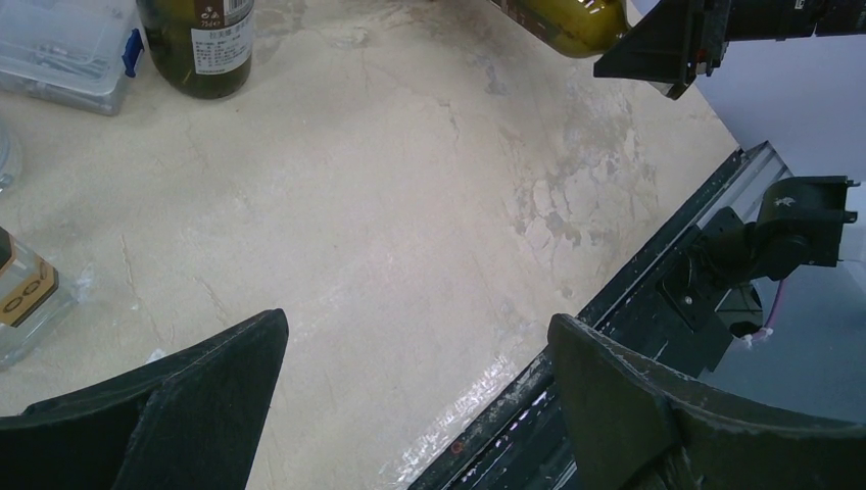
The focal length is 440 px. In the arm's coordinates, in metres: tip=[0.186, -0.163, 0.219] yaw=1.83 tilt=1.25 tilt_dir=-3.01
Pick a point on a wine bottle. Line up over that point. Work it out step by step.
Wine bottle: pixel (196, 30)
Going straight down, the gripper lands at: (322, 376)
Offset right in the picture ≈ -0.119 m
Offset up in the picture ≈ 0.208 m
Picture right, in the arm's axes = (cos(yaw), sin(yaw)) = (cos(1.83), sin(1.83)) = (-0.256, 0.967)
Picture up, in the arm's axes = (-sin(yaw), cos(yaw)) = (-0.967, -0.256)
Move = offset right * picture right + offset up * picture up = -0.119 * (-0.256, 0.967) + 0.208 * (-0.967, -0.256) = (-0.171, -0.168) m
New position = tip + move = (0.186, -0.163) + (-0.171, -0.168) = (0.015, -0.331) m
Length of the move = sqrt((-0.171)^2 + (-0.168)^2) = 0.240 m
Already lined up (within 0.02 m)? 0.240 >= 0.02, so no
